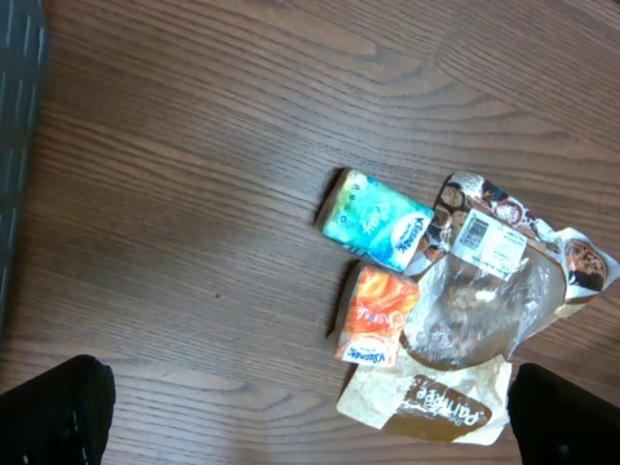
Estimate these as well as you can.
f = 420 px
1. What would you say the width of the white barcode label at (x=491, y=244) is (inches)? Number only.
1.9
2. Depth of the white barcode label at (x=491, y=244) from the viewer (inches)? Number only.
12.8
